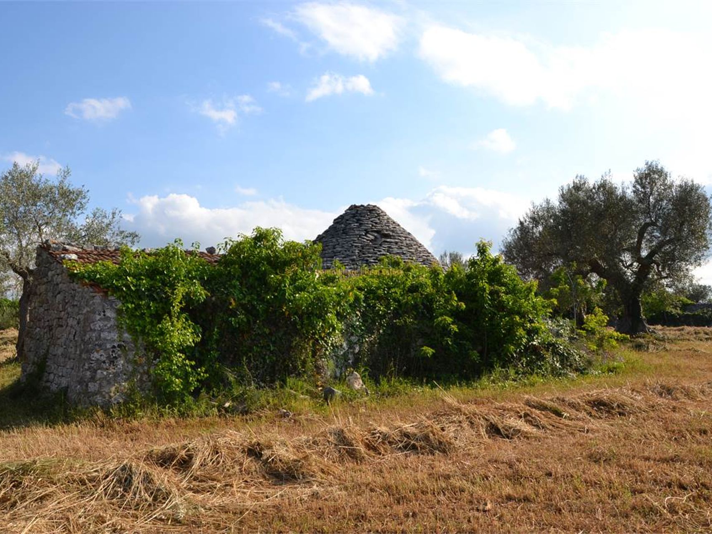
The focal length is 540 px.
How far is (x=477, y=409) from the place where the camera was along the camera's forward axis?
7741 mm

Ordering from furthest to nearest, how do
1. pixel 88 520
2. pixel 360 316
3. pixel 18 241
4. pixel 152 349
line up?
pixel 18 241
pixel 360 316
pixel 152 349
pixel 88 520

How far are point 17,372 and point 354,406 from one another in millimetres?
10881

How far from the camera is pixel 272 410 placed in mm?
8885

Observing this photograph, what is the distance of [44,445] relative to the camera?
6.65 metres

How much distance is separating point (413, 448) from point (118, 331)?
5441mm

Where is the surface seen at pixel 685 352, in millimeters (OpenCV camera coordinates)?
(10964, 2852, 18241)

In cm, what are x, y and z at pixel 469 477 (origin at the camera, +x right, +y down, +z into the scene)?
(114, 212, 548)

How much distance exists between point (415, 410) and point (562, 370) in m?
5.92

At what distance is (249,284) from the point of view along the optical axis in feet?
33.6

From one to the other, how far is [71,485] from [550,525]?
13.8 ft

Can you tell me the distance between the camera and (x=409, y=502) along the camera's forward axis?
491 cm

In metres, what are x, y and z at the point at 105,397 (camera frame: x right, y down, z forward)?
(-4.12, 2.15, 8.78)

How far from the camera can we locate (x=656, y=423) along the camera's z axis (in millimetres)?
7432

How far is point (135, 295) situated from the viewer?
9.23 m

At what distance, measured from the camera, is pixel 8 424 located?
8.39 meters

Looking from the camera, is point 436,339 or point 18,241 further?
point 18,241

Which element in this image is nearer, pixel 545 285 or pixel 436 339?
pixel 436 339

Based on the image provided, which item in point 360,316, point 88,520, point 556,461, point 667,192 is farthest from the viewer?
point 667,192

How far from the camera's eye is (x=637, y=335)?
23.2 m

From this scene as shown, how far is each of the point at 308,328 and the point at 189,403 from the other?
2631mm

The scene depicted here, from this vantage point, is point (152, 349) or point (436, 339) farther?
point (436, 339)

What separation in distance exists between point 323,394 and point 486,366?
432 cm
